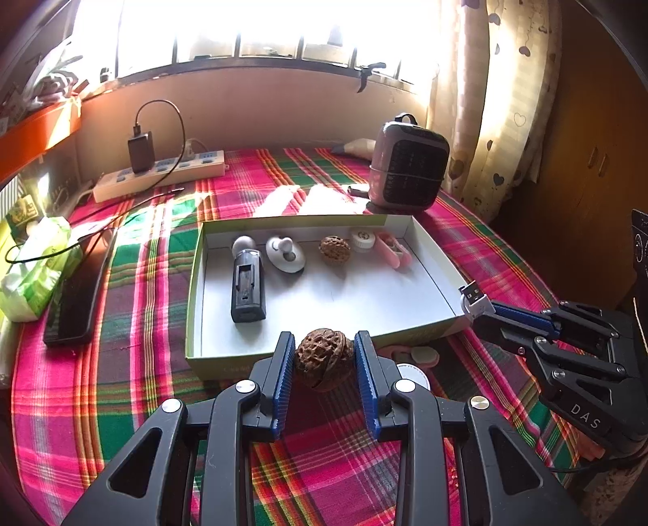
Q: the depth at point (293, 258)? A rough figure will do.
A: 23 centimetres.
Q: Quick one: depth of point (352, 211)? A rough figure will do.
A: Roughly 34 centimetres.
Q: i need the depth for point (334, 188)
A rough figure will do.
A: Close to 39 centimetres.
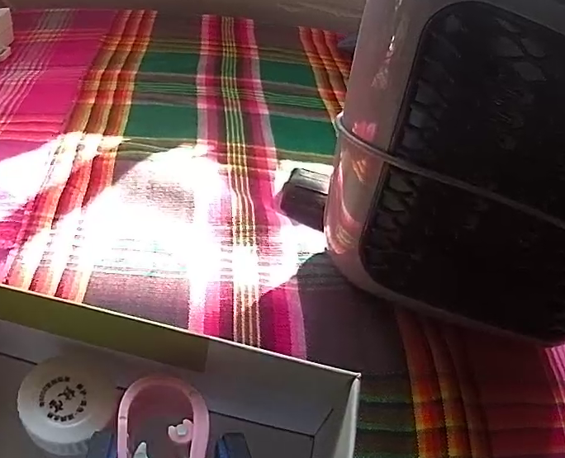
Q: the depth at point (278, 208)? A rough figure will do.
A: 22 centimetres.
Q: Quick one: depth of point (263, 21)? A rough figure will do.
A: Roughly 40 centimetres.
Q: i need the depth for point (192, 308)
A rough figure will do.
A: Close to 17 centimetres.
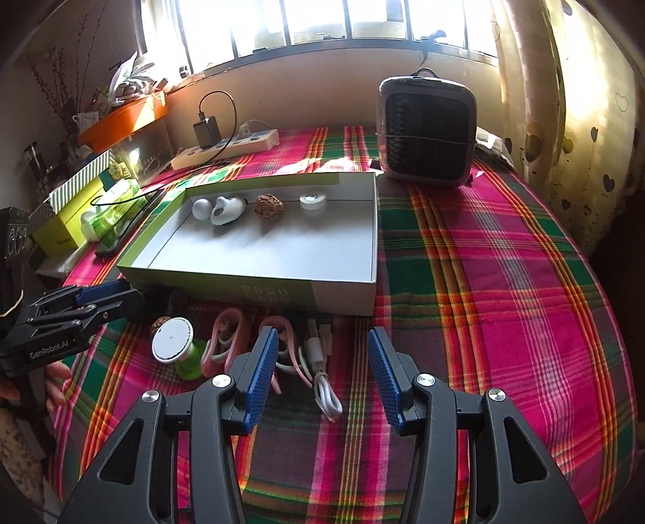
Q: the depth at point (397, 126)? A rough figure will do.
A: 23 centimetres.
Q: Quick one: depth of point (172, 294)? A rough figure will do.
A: Roughly 18 centimetres.
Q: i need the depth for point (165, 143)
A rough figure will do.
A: Close to 54 centimetres.
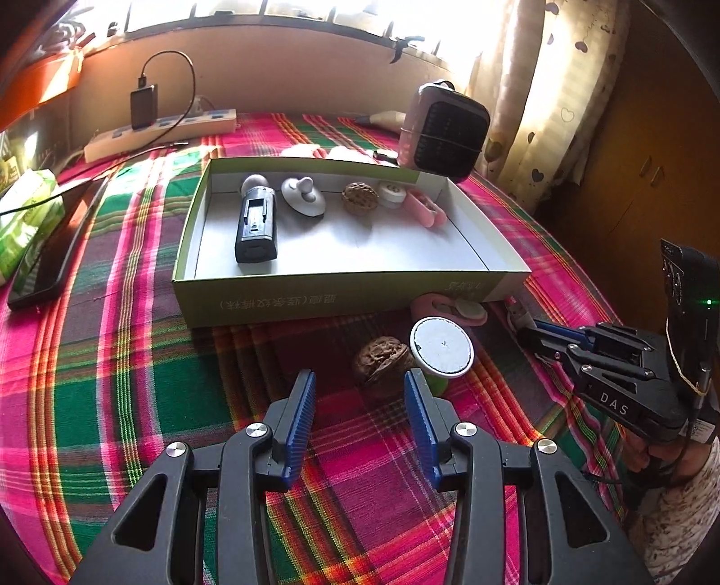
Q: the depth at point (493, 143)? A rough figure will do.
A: 45 centimetres.
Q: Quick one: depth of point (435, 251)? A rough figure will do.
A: Roughly 23 centimetres.
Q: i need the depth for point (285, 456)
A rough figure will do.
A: Close to 7 centimetres.
